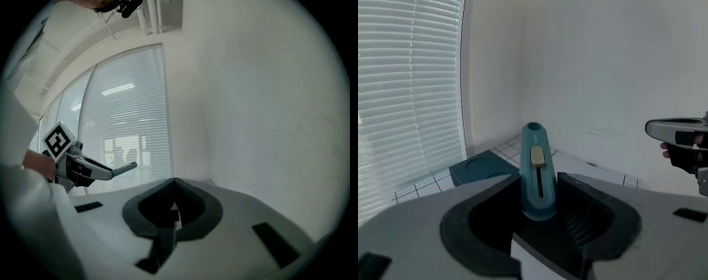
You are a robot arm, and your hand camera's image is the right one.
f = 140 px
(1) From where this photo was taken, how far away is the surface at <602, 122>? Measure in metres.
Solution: 0.454
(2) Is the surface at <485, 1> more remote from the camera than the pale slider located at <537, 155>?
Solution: yes
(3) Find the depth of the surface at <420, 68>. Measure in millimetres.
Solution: 289
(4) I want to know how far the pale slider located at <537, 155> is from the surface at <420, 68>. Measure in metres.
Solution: 0.418
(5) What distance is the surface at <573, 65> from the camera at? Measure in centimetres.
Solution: 43.8
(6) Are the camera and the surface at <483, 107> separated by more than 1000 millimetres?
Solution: no
